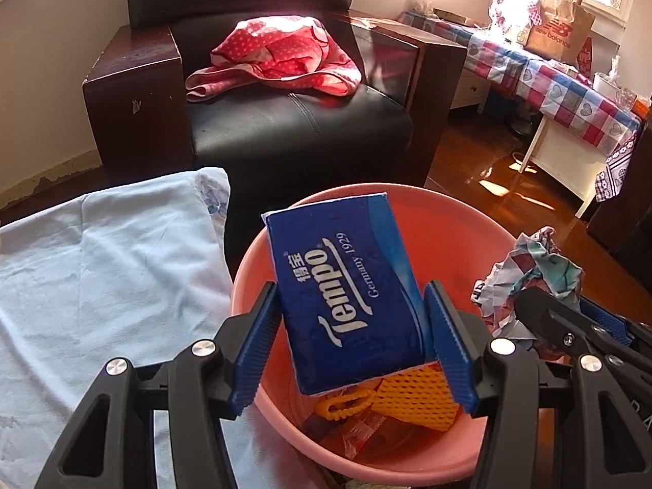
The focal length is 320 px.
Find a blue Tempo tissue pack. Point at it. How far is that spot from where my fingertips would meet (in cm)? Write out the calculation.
Where the fingertips would meet: at (353, 290), depth: about 13.1 cm
Blue Tempo tissue pack: at (345, 291), depth: about 11.0 cm
Forward = object depth - fingertip depth = 11.0 - 13.1 = -2.1 cm
Right of the fingertips: about -0.3 cm
Down from the fingertips: about -0.5 cm
Distance = sqrt(forward^2 + right^2 + down^2) = sqrt((-2.1)^2 + (-0.3)^2 + (-0.5)^2) = 2.2 cm
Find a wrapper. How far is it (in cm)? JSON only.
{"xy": [541, 265], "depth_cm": 13.2}
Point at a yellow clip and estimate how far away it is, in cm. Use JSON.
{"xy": [345, 404], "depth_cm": 24.4}
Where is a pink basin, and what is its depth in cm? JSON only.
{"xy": [452, 220], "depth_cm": 26.8}
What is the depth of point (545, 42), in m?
1.223
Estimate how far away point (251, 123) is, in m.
0.634
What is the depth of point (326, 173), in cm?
72.9
